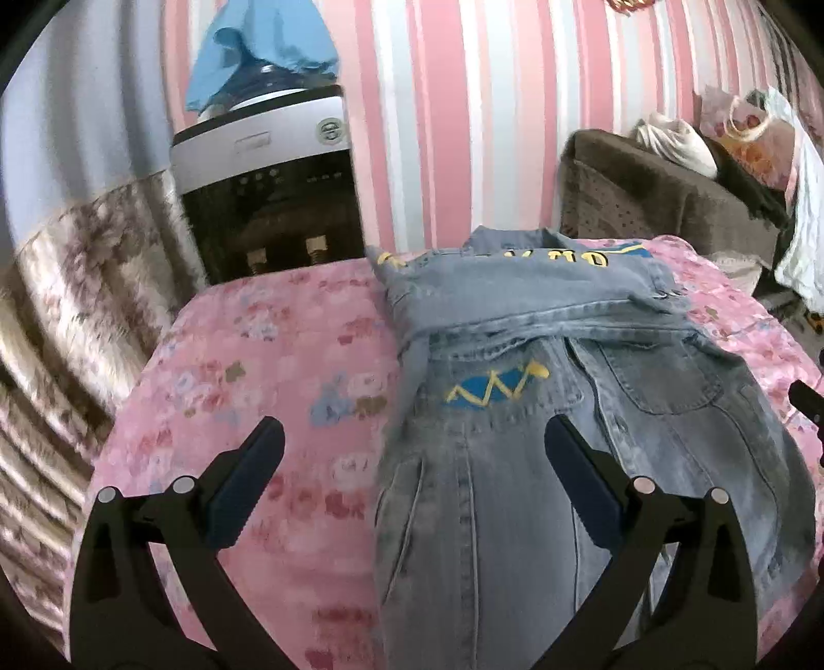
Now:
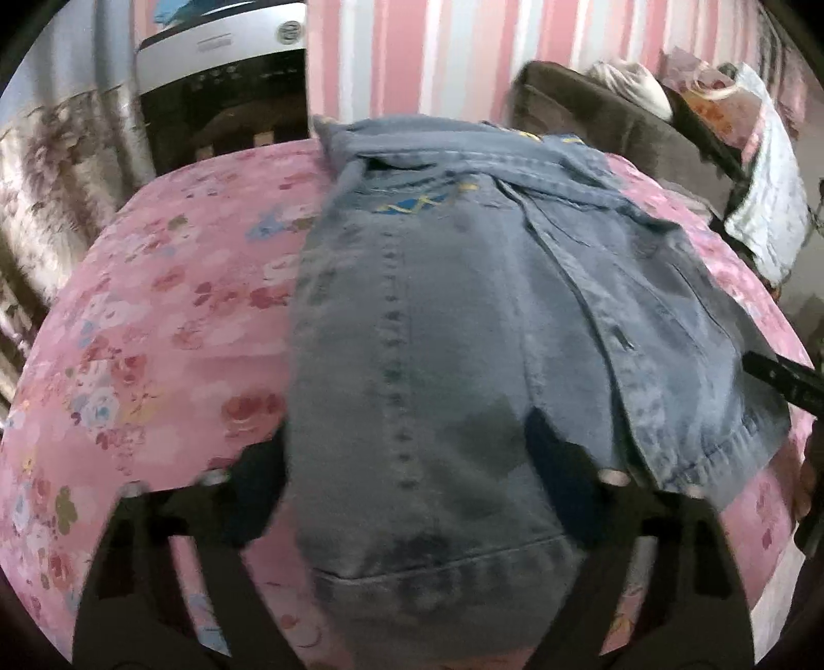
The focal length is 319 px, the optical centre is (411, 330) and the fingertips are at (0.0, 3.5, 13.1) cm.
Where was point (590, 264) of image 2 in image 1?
[653, 444]
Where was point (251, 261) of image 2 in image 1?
[320, 454]
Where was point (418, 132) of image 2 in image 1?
[483, 282]
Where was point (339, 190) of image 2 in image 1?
[408, 384]
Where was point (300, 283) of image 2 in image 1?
[378, 521]
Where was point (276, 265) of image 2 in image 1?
[346, 464]
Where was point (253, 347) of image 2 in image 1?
[335, 562]
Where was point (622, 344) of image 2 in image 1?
[666, 568]
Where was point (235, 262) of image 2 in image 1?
[304, 453]
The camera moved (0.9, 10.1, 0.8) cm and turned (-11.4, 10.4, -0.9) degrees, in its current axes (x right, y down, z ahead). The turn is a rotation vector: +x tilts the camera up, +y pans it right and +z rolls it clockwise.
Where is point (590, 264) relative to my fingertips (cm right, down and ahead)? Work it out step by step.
Match in image 1: (653, 444)
Lens distortion: too large to triangulate
Depth by eye ~ 21.2 cm
Right of the camera ~ 13.7 cm
Down from the camera ~ -5.1 cm
Offset = (right, down, depth) - fingertips = (13.7, -5.1, 21.2) - (0.0, 3.5, 13.1) = (13.7, -8.6, 8.1) cm
Would closing now pinch that exact spot? no
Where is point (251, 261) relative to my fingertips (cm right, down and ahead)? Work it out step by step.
Match in image 1: (320, 454)
Lens distortion: too large to triangulate
Depth by eye ~ 21.5 cm
Right of the camera ~ -12.1 cm
Down from the camera ~ -5.2 cm
Offset = (right, down, depth) - fingertips = (-12.1, -5.2, 21.5) - (0.0, 3.5, 13.1) = (-12.1, -8.7, 8.4) cm
Would closing now pinch that exact spot? no
